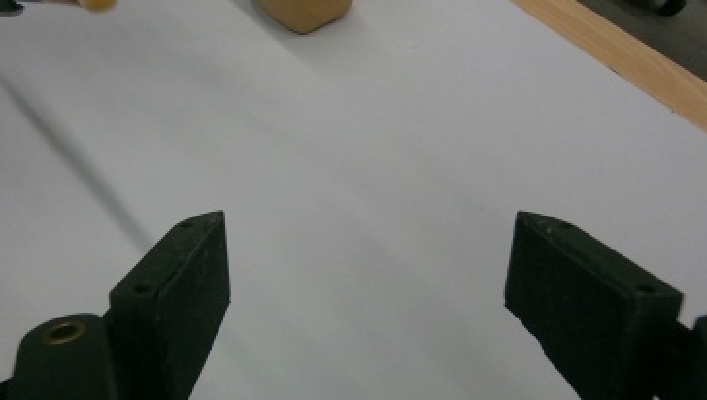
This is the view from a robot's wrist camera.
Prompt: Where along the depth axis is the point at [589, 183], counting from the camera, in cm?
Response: Maybe 28 cm.

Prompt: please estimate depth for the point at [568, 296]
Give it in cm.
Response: 8 cm or so.

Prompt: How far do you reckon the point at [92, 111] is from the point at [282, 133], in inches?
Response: Roughly 5 in.

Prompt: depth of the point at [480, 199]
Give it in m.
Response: The camera is 0.26 m from the point at [480, 199].

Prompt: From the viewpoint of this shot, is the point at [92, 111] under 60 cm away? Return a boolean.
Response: true

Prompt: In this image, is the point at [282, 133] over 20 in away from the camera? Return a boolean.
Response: false

